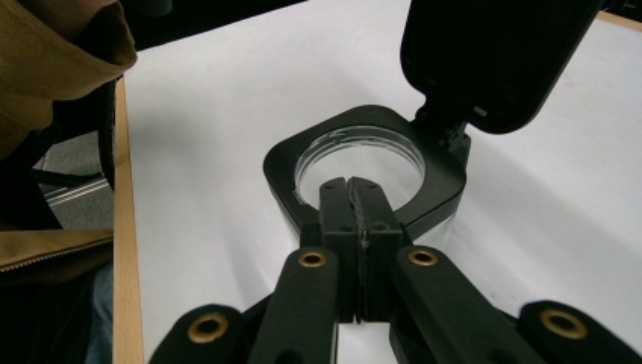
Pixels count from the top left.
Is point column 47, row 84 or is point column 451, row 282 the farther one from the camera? point column 47, row 84
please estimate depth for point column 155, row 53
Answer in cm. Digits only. 42.9
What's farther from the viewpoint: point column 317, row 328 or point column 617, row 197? point column 617, row 197
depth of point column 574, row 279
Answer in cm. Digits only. 17.9
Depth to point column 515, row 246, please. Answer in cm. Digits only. 19.6
